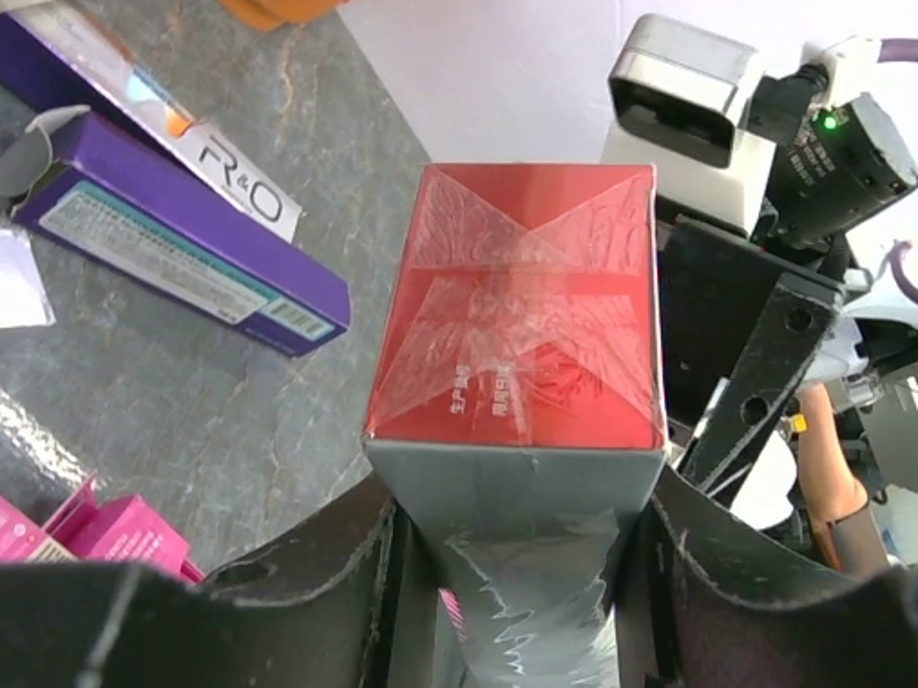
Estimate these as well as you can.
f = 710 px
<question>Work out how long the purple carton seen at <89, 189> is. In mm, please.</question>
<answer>199 mm</answer>
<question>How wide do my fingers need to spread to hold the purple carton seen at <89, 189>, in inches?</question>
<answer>2.5 in</answer>
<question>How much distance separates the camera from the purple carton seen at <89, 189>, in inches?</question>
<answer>13.2 in</answer>
